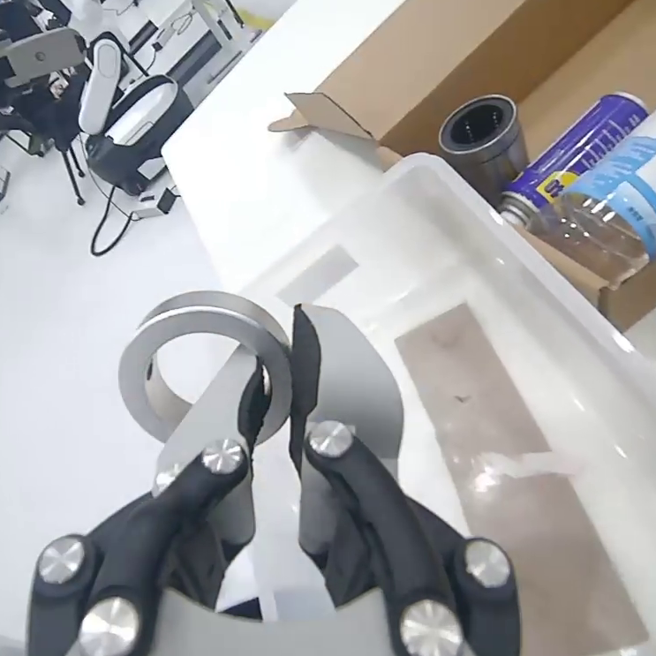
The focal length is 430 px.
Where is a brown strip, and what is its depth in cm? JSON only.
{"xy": [576, 609], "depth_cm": 20.2}
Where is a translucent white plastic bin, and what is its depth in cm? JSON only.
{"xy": [424, 247], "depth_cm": 32.9}
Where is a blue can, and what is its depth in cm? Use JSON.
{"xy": [616, 114], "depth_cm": 25.1}
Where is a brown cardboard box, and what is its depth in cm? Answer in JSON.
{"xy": [565, 4], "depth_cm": 31.4}
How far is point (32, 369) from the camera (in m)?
2.483
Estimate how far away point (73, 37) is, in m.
0.261
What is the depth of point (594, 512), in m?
0.216
